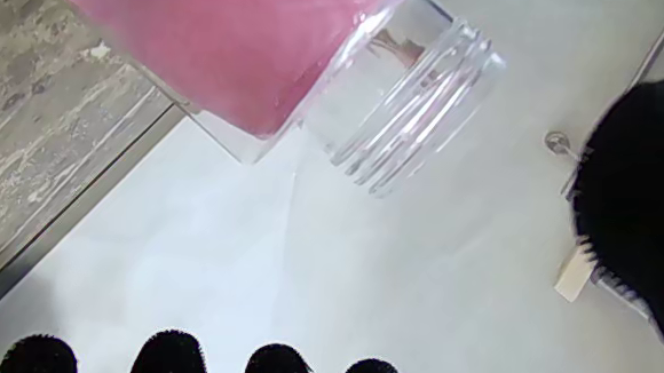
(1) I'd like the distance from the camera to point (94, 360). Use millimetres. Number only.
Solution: 538
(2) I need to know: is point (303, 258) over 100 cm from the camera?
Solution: Nope.
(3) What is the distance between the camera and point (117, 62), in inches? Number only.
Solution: 13.8
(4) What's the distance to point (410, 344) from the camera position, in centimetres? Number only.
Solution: 64.2
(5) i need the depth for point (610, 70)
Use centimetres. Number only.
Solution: 84.4
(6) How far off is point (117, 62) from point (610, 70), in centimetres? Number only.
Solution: 69.1
